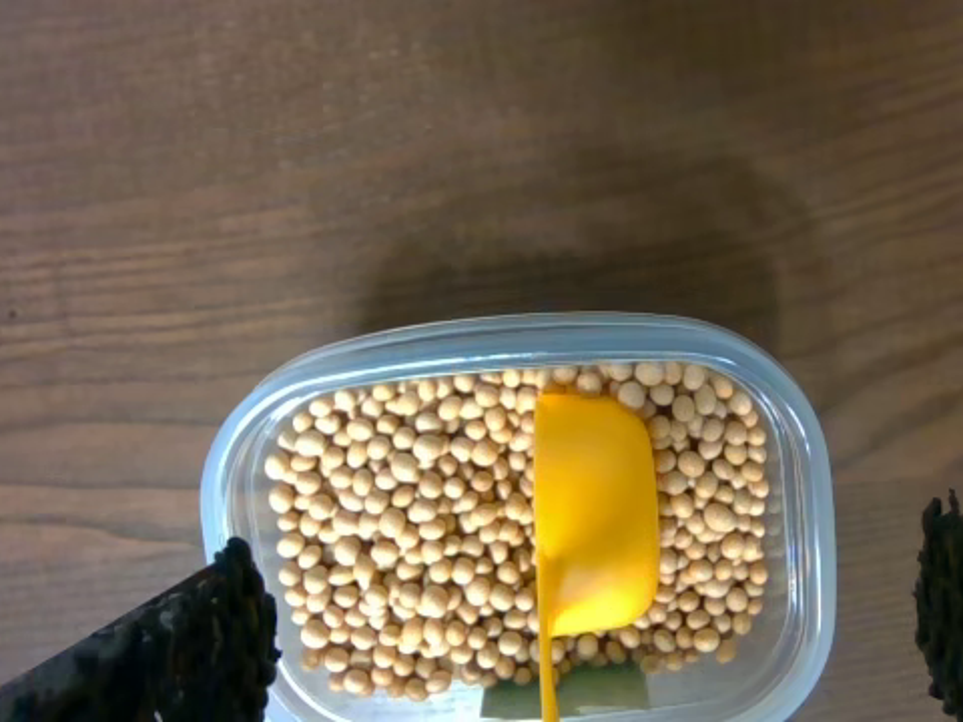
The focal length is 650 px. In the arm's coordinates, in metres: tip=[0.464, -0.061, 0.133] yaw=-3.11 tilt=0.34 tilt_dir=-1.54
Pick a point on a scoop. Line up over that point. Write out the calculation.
Scoop: at (594, 470)
Spot straight below the gripper: (574, 472)
Offset right in the image ≈ 0.005 m
Offset up in the image ≈ 0.000 m
Image right, in the arm's axes = (cos(yaw), sin(yaw)) = (cos(-3.11), sin(-3.11)) = (-1.000, -0.032)
Image up, in the arm's axes = (-sin(yaw), cos(yaw)) = (0.032, -1.000)
Move = offset right × image right + offset up × image up = 0.005 × (-1.000, -0.032) + 0.000 × (0.032, -1.000) = (-0.005, 0.000) m
New position = tip + move = (0.464, -0.061) + (-0.005, 0.000) = (0.459, -0.061) m
Length of the move = √((-0.005)² + 0.000²) = 0.005 m
Lined up before the move (within 0.02 m)? 0.005 < 0.02, so yes
